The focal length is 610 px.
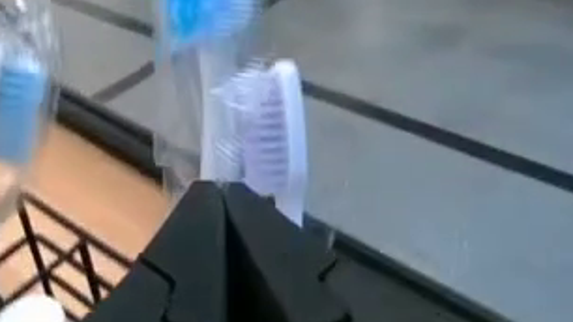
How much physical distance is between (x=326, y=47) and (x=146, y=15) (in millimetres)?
780

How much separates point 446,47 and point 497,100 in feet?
1.109

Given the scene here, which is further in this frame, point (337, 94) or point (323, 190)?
point (337, 94)

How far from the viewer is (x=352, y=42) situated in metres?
2.284

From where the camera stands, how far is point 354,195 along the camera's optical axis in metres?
1.639

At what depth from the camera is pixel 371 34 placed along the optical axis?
2.322 meters

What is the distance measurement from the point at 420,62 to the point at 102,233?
6.371 feet

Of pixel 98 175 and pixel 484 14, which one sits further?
pixel 484 14

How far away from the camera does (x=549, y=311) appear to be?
4.537 ft

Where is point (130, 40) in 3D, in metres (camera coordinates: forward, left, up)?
(2.283, 0.607, 0.470)

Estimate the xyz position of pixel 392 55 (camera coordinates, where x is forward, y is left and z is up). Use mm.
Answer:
(2207, -359, 373)

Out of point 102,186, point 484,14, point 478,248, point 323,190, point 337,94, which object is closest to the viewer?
point 102,186

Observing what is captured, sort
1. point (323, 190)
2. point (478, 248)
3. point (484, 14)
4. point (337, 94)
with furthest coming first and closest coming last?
point (484, 14) > point (337, 94) > point (323, 190) > point (478, 248)

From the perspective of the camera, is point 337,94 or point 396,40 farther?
point 396,40

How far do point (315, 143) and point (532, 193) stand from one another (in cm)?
55.5

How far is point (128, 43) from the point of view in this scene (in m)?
2.270

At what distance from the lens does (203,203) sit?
0.093 meters

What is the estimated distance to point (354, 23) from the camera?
2.391 meters

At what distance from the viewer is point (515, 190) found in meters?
1.671

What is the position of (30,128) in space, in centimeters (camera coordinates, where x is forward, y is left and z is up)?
(13.6, 6.0, 0.7)

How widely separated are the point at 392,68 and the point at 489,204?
0.677 metres

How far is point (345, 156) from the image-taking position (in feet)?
5.779

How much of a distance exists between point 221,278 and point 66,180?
328 millimetres
